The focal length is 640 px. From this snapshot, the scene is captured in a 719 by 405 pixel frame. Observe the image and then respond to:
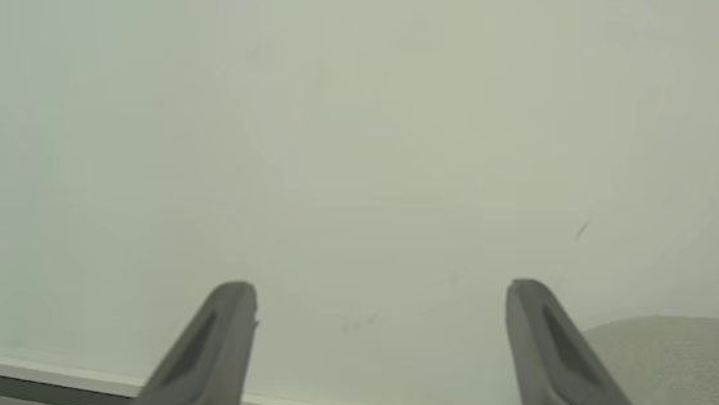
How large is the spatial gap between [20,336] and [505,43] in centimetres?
73.6

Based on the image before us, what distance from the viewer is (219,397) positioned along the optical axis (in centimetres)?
8.6

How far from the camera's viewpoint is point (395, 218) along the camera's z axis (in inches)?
25.92

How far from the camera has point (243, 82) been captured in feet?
2.14

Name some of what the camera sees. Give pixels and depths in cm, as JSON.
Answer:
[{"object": "seat", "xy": [662, 377], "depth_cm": 39.5}]

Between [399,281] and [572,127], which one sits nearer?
[572,127]

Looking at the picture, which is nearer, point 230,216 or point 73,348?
point 230,216

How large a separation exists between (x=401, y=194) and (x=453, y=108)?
0.10 m

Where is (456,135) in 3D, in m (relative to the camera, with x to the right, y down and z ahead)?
(0.093, -0.064, 0.611)

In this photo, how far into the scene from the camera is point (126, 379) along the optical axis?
0.83 m

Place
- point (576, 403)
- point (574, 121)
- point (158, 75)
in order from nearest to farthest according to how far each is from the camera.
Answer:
point (576, 403)
point (574, 121)
point (158, 75)

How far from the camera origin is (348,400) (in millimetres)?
755

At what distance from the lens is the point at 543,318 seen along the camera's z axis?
96mm

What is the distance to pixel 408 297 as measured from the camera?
2.245 ft

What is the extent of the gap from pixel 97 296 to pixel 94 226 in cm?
9.9

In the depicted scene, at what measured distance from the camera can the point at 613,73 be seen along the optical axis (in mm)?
555

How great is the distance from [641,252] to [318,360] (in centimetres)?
38.6

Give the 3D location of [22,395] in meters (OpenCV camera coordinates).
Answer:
(-0.483, 0.276, 0.897)
